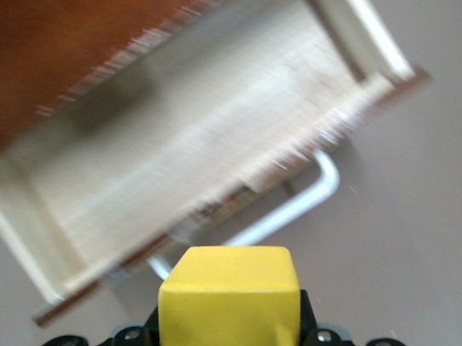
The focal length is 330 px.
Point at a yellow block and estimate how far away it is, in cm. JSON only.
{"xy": [229, 300], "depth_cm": 12.2}
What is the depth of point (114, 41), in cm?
20.4
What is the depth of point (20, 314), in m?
0.434
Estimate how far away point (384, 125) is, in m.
0.404
